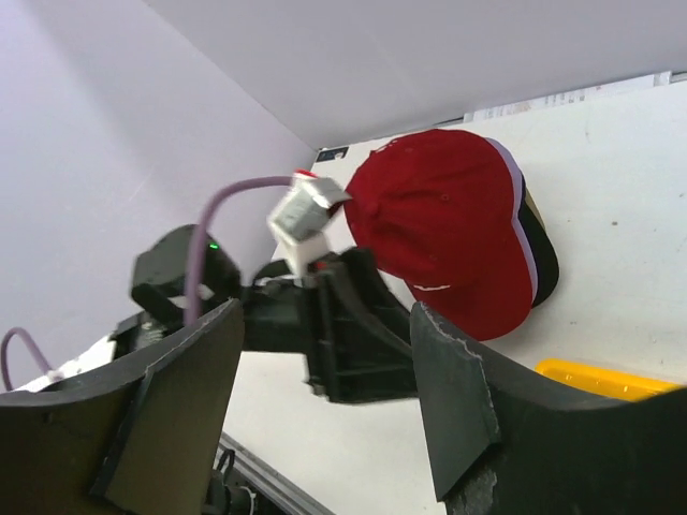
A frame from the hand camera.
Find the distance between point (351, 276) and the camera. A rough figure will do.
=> About 34 cm
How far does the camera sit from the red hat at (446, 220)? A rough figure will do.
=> About 42 cm
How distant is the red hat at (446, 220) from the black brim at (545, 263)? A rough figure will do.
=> About 16 cm
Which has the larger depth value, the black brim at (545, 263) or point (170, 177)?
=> Point (170, 177)
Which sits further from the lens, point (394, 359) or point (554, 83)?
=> Point (554, 83)
